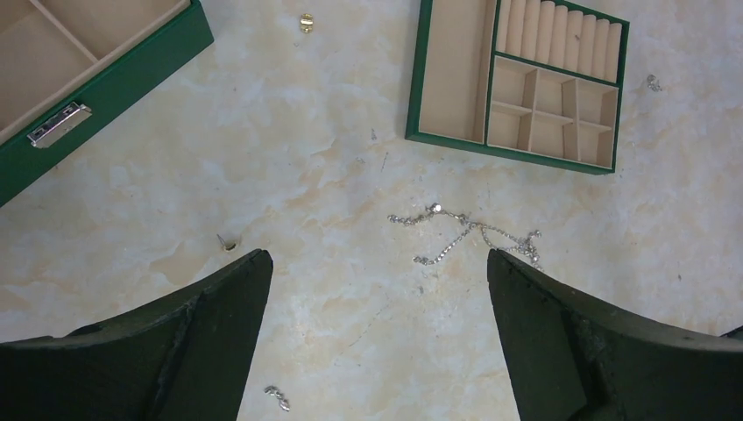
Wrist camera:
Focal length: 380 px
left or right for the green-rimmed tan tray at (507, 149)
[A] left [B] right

B

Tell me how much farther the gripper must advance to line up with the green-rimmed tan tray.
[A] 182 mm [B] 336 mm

A

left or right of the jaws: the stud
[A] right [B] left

B

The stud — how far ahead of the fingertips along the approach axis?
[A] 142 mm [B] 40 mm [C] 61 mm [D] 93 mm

D

